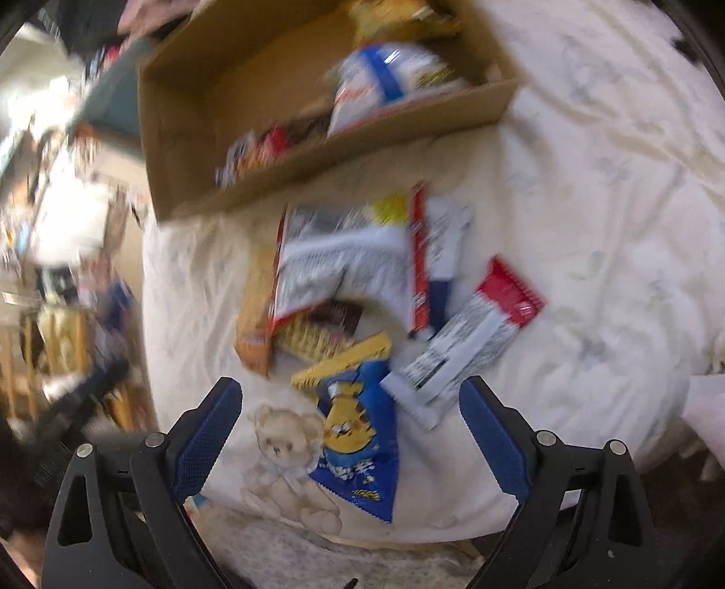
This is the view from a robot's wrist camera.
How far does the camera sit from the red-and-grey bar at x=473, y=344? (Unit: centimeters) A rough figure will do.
15 cm
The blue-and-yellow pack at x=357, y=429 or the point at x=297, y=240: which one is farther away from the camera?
The point at x=297, y=240
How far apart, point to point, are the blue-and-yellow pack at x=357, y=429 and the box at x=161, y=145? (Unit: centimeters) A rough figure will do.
29 cm
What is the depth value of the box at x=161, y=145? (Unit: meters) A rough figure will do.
0.19 m
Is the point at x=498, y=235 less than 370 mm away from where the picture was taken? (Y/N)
Y
